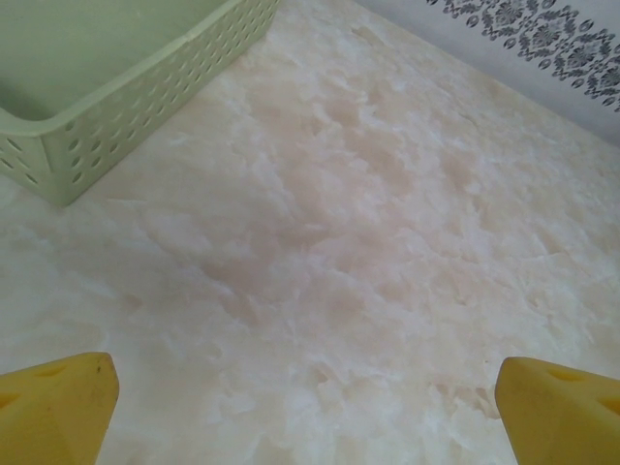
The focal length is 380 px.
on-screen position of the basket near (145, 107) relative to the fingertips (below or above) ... Above.
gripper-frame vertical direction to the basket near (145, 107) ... Up.
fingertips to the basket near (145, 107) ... 7.9 inches.
